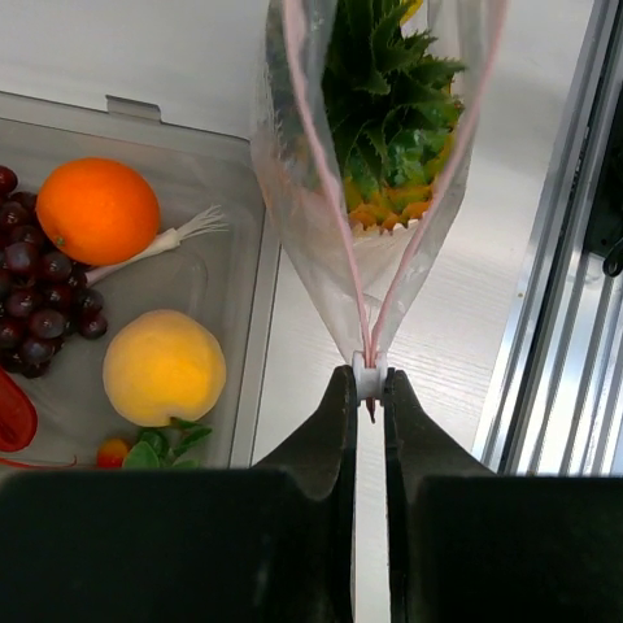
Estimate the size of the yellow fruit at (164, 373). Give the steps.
Real size ≈ 7.9 cm
Endpoints: (164, 310), (164, 425)
Apparent size = 425 - 310 = 115 px
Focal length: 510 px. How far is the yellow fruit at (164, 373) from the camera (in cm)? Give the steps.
Distance = focal length × real size / apparent size = 510 × 7.9 / 115 = 35.0 cm
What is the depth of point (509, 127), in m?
0.489
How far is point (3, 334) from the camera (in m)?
0.327
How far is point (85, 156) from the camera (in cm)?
36.8
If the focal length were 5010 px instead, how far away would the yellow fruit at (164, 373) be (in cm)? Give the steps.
Distance = focal length × real size / apparent size = 5010 × 7.9 / 115 = 344.2 cm
